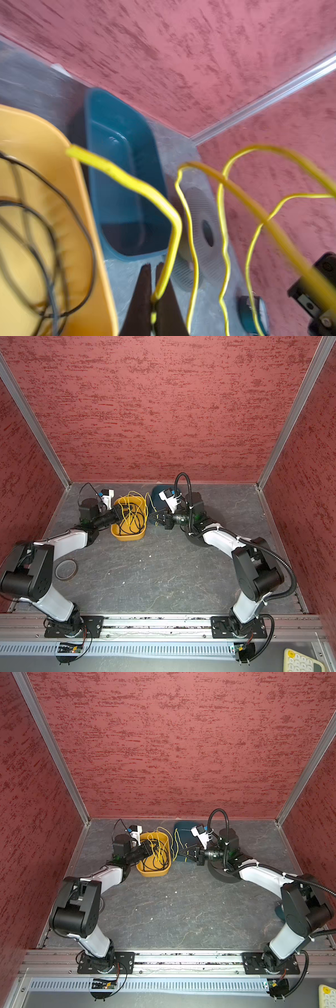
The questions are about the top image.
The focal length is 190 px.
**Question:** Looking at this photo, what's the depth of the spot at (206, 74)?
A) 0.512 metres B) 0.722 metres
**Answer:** A)

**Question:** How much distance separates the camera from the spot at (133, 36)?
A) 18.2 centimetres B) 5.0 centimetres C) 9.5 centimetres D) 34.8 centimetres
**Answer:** D)

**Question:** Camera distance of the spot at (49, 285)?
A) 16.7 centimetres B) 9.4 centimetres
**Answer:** A)

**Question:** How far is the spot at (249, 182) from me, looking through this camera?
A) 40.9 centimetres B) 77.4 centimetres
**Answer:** B)

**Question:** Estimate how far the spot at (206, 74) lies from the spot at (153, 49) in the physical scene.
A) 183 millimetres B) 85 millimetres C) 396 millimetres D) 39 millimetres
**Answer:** A)

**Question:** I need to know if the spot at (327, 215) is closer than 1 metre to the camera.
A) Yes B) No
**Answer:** A)

